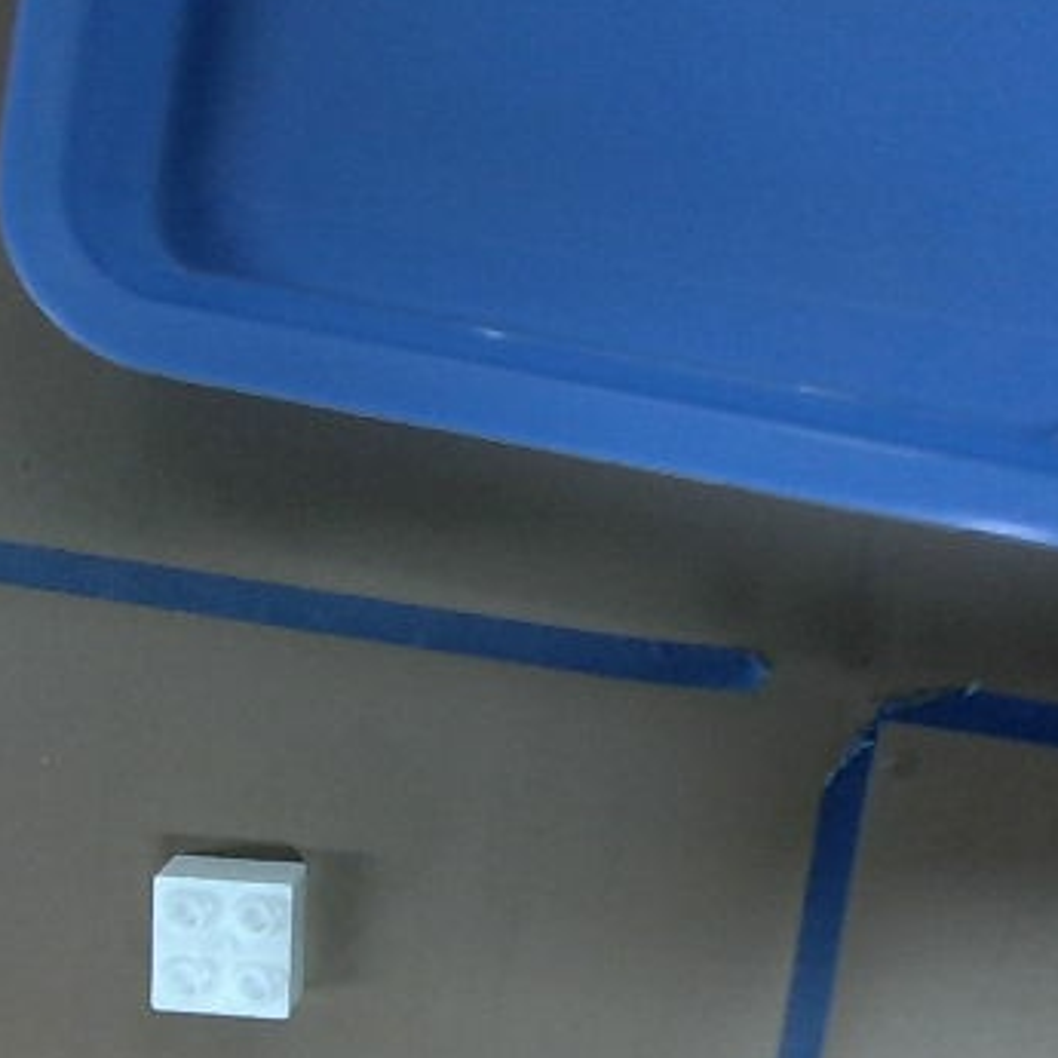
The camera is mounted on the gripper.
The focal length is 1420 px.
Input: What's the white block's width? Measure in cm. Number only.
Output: 3.5
